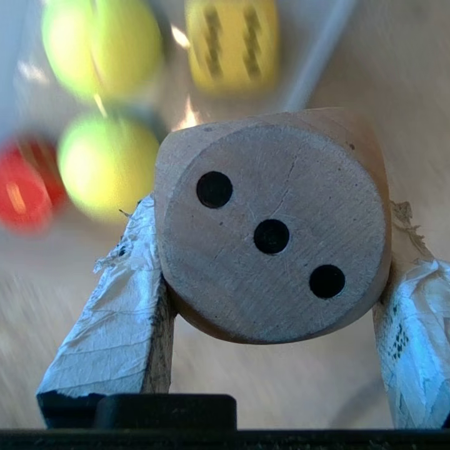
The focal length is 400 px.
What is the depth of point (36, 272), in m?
0.353
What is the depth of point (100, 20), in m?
0.223
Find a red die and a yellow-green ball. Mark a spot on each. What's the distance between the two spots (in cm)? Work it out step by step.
Red die: at (21, 192), depth ≈ 26.9 cm
Yellow-green ball: at (107, 145), depth ≈ 25.2 cm
Offset across the image ≈ 6.9 cm
Depth offset = 26.9 − 25.2 = 1.7 cm
Distance = √(offset across the image² + depth offset²) = √(6.9² + 1.7²) = 7.1 cm
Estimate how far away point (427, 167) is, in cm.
32.1
